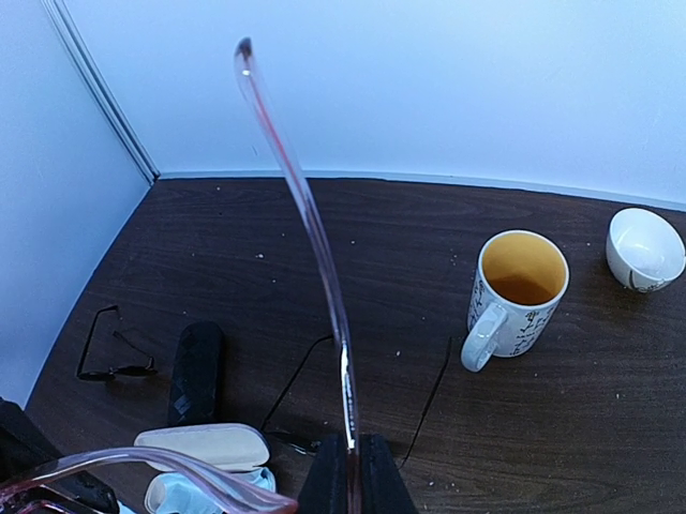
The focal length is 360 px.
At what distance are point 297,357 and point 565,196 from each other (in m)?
0.460

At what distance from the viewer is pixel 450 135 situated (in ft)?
1.704

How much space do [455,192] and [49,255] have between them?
0.736 meters

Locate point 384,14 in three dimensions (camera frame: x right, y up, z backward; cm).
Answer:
(4.7, 31.1, -40.1)

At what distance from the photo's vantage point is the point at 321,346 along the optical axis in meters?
0.425

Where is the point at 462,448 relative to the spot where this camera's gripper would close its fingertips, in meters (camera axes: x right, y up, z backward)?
(0.114, -0.143, -0.229)

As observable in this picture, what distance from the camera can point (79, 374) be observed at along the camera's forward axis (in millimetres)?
398

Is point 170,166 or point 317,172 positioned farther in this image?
point 170,166

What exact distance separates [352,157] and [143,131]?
46.5cm

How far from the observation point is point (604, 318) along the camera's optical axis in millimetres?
369

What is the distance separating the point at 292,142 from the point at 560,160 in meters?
0.447

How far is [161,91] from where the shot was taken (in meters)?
0.578

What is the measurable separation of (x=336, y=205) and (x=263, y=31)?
0.961ft

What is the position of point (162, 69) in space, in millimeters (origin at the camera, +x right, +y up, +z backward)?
(-333, 332, -536)

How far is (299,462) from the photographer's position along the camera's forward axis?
342 mm

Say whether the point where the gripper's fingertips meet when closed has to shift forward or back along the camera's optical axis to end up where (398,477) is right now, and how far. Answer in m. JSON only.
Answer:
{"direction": "back", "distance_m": 0.024}

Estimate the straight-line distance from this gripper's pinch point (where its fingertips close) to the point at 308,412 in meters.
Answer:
0.312

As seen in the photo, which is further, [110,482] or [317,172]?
[317,172]

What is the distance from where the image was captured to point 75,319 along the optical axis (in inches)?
20.57

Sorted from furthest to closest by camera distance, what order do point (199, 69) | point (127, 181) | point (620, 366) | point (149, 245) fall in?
point (127, 181) > point (149, 245) > point (199, 69) > point (620, 366)

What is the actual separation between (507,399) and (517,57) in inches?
16.53

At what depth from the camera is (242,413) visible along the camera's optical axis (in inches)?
15.17

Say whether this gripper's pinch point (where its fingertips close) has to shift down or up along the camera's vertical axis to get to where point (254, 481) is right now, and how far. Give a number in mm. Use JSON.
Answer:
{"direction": "down", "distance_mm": 171}

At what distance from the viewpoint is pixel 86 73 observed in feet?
1.765

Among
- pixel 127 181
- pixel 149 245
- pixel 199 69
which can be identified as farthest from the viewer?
pixel 127 181

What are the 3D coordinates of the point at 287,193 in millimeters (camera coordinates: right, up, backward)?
(-102, 103, -607)

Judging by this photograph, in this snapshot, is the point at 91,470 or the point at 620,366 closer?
the point at 620,366
